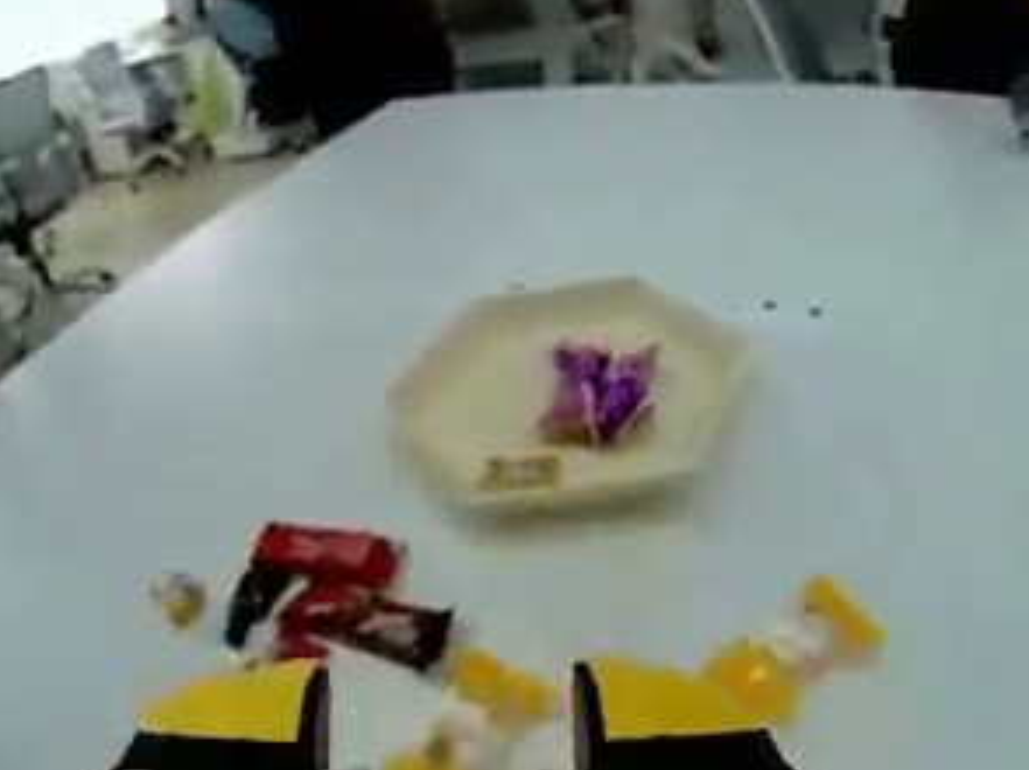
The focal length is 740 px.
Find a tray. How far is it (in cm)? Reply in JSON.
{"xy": [467, 400], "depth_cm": 47.5}
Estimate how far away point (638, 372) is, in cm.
43.0
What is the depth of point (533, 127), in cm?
94.7
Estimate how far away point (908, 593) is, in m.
0.278
